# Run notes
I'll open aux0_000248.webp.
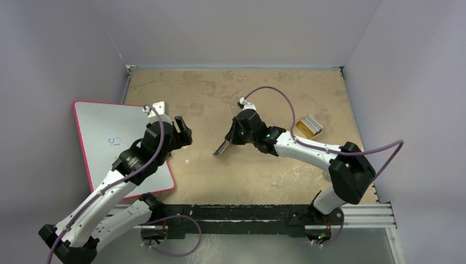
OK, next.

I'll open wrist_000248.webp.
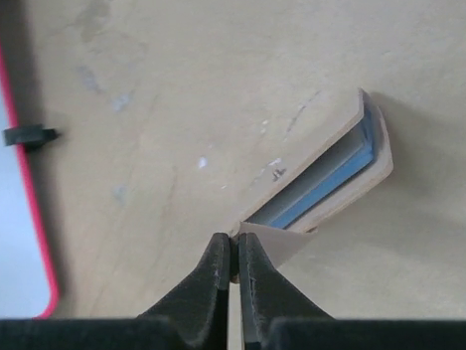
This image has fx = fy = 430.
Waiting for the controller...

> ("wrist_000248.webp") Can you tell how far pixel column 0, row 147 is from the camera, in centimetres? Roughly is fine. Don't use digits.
thirty-six centimetres
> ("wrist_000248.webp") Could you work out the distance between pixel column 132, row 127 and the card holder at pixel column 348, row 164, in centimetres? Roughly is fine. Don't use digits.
seventeen centimetres
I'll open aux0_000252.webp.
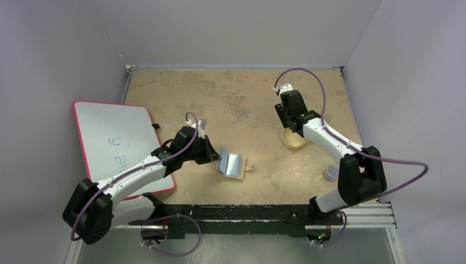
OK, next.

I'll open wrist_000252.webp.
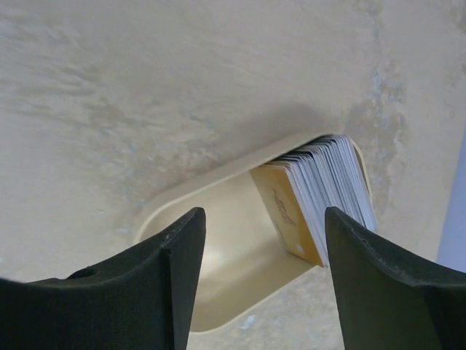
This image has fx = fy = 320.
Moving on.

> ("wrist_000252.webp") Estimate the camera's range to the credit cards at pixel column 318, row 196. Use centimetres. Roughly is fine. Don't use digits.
twenty-two centimetres
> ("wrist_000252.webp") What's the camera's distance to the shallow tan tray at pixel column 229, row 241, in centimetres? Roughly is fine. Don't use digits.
twenty-seven centimetres
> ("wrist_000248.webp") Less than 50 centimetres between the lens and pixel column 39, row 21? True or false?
true
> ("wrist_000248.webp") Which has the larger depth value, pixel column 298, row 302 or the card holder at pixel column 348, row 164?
the card holder at pixel column 348, row 164
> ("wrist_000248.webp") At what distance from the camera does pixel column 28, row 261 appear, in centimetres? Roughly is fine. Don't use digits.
thirty-six centimetres
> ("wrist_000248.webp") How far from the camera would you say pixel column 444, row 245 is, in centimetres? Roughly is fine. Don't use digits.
twenty-two centimetres
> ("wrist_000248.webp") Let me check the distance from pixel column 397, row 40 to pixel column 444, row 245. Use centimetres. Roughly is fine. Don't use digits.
eleven centimetres
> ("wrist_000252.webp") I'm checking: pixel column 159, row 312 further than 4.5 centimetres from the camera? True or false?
true
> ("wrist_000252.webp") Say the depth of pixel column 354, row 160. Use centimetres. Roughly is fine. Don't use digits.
twenty-three centimetres
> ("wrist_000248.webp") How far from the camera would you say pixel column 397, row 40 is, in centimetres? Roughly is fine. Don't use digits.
twenty-two centimetres
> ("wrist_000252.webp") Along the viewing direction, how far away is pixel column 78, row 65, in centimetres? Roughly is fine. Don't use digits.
twenty-one centimetres
